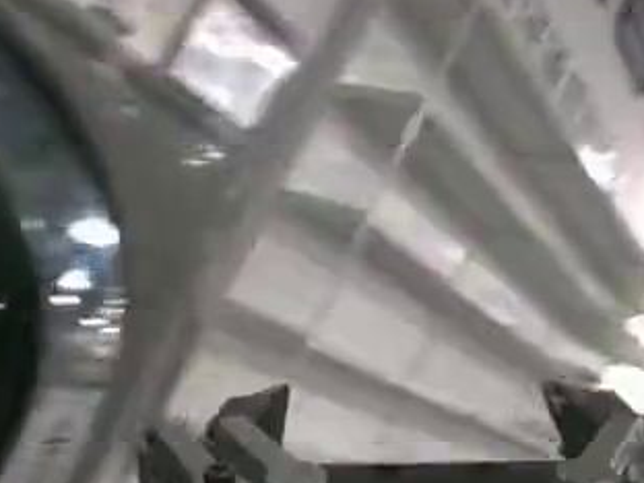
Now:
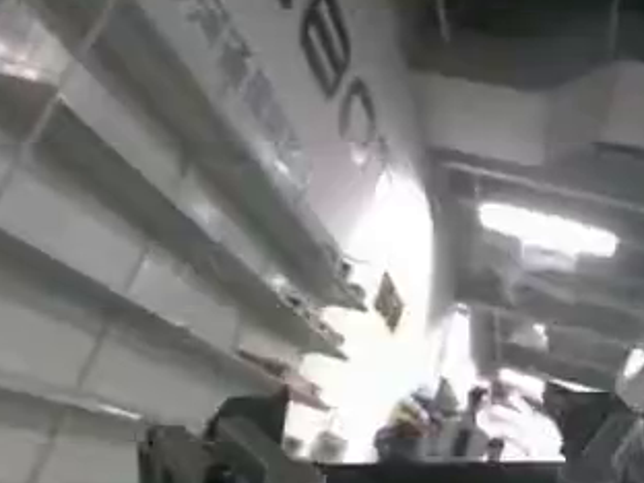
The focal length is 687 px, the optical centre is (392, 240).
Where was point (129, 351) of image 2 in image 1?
[453, 349]
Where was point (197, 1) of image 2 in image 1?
[521, 6]
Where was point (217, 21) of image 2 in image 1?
[536, 26]
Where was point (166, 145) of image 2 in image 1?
[492, 150]
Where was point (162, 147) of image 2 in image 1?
[488, 152]
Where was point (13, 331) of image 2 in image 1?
[363, 323]
